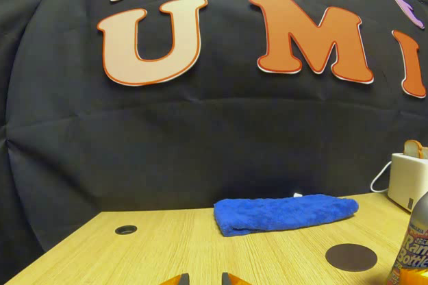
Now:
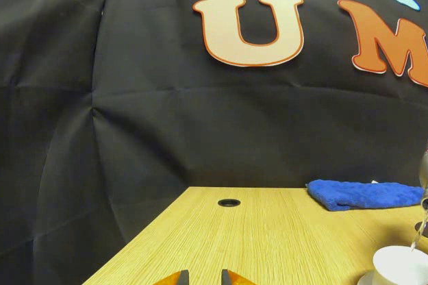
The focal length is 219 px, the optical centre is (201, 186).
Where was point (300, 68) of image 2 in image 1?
[198, 80]
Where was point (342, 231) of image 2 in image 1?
[224, 262]
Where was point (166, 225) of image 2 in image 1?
[59, 254]
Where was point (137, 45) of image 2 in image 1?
[44, 74]
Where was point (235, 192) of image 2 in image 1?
[139, 217]
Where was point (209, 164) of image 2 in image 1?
[112, 189]
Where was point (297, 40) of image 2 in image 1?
[193, 48]
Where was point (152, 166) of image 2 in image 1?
[61, 193]
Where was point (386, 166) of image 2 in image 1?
[309, 176]
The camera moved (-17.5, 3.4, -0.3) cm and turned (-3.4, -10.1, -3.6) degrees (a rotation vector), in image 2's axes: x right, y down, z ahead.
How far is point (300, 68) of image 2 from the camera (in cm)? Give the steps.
Match in image 1: (198, 80)
Lens distortion: too large to triangulate
Depth: about 47.5 cm
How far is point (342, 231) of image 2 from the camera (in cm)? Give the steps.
Match in image 1: (224, 262)
Lens distortion: too large to triangulate
Depth: about 34.8 cm
